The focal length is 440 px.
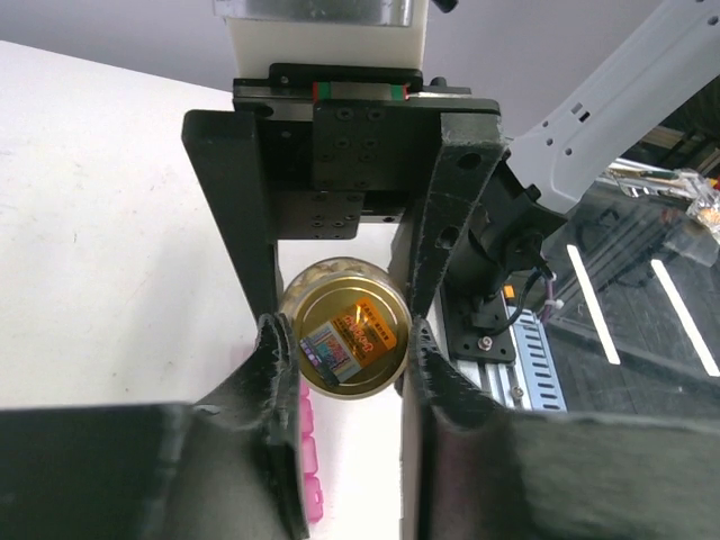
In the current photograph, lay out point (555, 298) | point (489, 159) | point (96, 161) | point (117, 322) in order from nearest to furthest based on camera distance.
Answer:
point (489, 159), point (117, 322), point (96, 161), point (555, 298)

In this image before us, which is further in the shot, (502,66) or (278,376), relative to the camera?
(502,66)

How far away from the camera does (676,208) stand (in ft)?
2.335

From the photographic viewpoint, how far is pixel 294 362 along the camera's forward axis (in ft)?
0.371

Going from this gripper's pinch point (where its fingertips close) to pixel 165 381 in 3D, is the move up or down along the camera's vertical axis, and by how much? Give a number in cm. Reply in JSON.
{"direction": "down", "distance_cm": 6.5}

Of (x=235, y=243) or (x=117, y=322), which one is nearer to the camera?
(x=235, y=243)

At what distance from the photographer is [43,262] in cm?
37.2

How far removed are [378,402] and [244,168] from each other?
0.924ft

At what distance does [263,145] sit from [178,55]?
537 millimetres

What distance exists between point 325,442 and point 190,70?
1.723ft

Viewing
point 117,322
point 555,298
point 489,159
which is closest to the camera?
point 489,159

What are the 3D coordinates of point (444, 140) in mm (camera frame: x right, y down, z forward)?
(26, -41, 134)

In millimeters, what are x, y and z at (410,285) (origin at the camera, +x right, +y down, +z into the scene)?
(20, 4, 176)

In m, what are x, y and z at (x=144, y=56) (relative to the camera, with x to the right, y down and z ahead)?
(-0.289, -0.292, 0.585)

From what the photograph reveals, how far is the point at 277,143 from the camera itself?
15.9cm

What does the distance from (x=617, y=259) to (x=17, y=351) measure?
65.9 centimetres

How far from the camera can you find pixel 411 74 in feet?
0.459

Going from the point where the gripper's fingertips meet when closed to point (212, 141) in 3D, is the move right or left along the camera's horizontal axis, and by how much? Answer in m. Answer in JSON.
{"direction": "left", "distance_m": 0.044}

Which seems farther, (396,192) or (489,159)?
(396,192)

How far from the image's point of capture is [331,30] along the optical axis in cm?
12.7

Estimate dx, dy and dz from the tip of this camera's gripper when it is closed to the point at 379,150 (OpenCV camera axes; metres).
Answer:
(0.007, -0.062, 0.006)

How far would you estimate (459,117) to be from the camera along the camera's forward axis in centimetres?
13.7

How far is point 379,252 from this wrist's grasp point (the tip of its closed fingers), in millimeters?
332

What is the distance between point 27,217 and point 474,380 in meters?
0.450

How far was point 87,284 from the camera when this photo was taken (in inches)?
14.58

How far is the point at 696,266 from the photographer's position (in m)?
0.626

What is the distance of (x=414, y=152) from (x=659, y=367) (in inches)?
18.91
